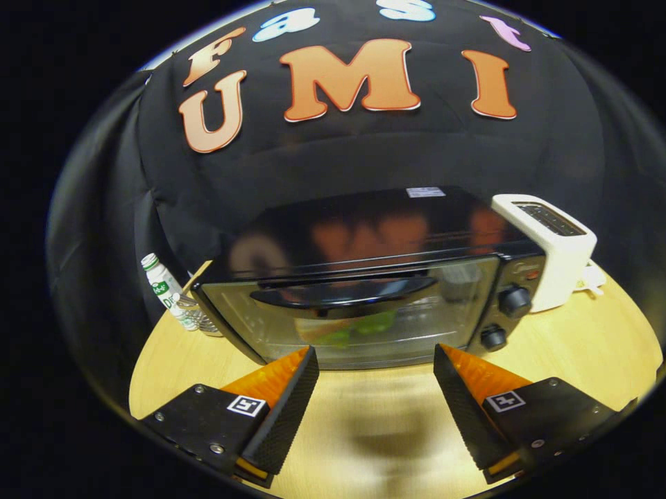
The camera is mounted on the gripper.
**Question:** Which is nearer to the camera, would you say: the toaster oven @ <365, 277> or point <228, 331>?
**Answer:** The toaster oven @ <365, 277>

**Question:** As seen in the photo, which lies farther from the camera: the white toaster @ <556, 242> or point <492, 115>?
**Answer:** Point <492, 115>

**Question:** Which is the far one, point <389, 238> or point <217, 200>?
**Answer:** Point <217, 200>

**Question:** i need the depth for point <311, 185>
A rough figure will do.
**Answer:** 573 millimeters

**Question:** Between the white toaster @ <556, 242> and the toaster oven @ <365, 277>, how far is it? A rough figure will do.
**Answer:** 258 millimeters

